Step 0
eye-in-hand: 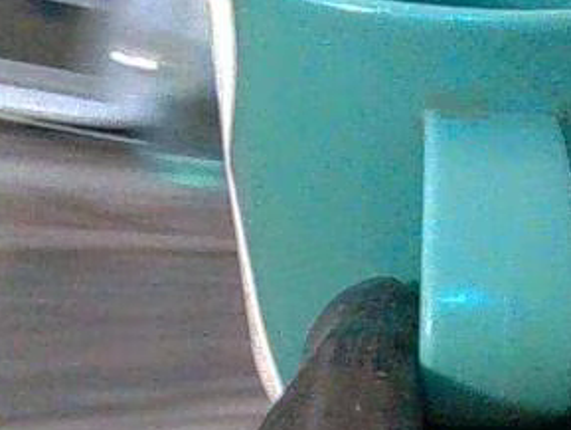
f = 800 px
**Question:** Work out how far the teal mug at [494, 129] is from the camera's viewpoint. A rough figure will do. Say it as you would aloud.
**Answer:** nine centimetres

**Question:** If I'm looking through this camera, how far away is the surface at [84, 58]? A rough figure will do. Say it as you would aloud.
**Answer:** fifty-nine centimetres

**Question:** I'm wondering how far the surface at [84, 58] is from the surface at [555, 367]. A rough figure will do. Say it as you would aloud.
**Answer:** fifty-six centimetres

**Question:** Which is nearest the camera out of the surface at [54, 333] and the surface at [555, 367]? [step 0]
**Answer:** the surface at [555, 367]

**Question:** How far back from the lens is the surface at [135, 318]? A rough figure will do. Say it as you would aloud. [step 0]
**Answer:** thirty-eight centimetres

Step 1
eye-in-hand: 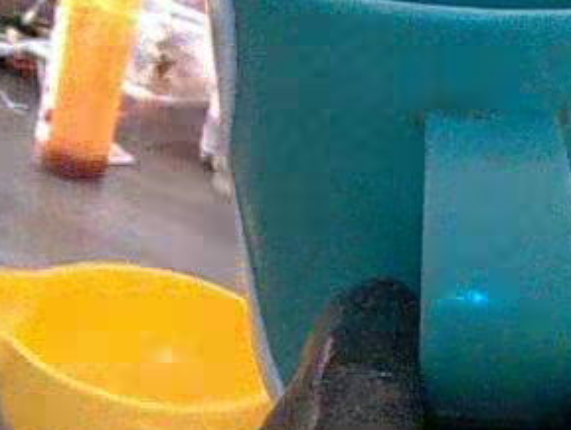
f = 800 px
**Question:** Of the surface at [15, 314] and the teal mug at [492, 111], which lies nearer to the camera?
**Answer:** the teal mug at [492, 111]

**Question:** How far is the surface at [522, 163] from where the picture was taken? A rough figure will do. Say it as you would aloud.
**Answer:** eight centimetres

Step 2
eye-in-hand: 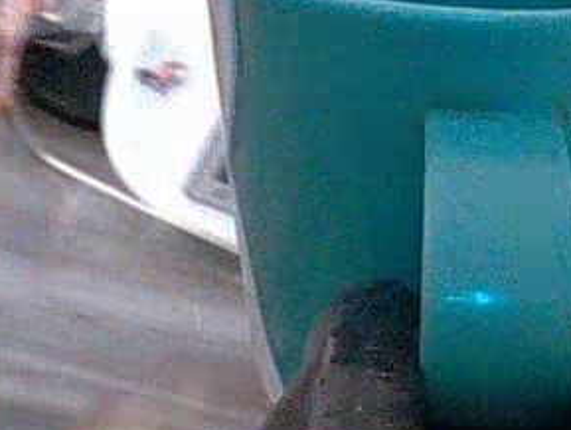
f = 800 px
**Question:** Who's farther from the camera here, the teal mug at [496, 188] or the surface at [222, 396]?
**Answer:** the surface at [222, 396]

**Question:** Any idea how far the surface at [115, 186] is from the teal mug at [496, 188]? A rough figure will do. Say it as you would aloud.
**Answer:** fifty-one centimetres

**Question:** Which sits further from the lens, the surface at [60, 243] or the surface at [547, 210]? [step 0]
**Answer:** the surface at [60, 243]

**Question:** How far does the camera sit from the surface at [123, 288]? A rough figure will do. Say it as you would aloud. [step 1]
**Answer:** thirty-three centimetres

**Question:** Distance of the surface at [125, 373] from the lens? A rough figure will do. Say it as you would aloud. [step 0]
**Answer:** thirty-four centimetres

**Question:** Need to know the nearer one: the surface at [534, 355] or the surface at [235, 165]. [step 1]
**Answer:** the surface at [534, 355]

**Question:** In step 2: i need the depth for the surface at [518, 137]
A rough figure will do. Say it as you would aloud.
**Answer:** nine centimetres

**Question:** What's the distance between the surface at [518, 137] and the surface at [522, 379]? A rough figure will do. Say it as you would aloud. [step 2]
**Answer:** three centimetres

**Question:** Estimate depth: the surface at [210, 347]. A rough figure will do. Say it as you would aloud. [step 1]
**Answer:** thirty-four centimetres

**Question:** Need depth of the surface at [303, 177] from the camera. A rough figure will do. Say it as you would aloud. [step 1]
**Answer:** eleven centimetres

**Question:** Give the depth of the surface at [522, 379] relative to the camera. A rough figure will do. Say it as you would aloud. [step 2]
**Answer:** seven centimetres

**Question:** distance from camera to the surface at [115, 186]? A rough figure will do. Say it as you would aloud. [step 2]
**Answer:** fifty-seven centimetres

